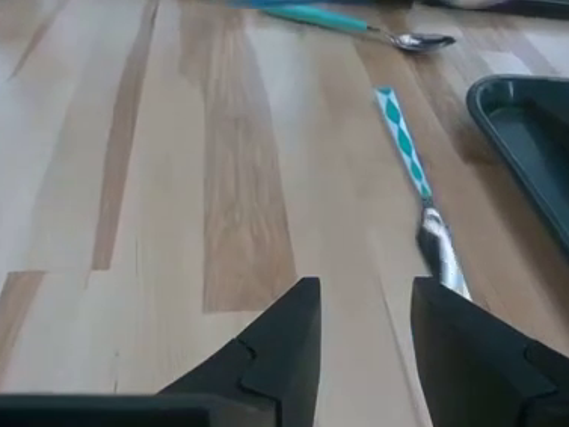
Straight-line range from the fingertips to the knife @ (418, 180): 21 centimetres.
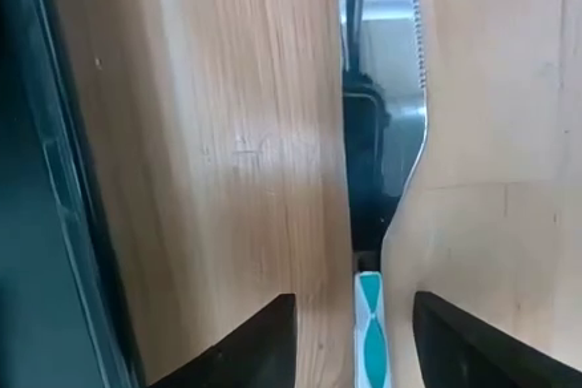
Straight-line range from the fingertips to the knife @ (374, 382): 3 centimetres.
